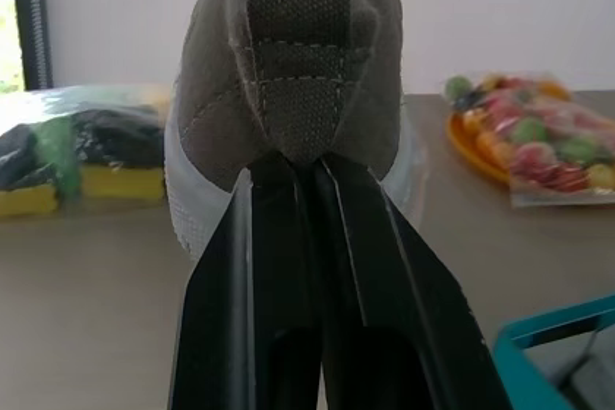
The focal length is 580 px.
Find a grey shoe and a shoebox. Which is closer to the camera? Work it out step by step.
Grey shoe: at (292, 47), depth ≈ 9.3 cm
Shoebox: at (611, 374), depth ≈ 29.4 cm
Depths: 9.3 < 29.4
Closer to the camera: grey shoe
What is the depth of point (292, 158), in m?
0.09
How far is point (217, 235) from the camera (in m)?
0.07
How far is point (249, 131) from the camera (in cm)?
10.2
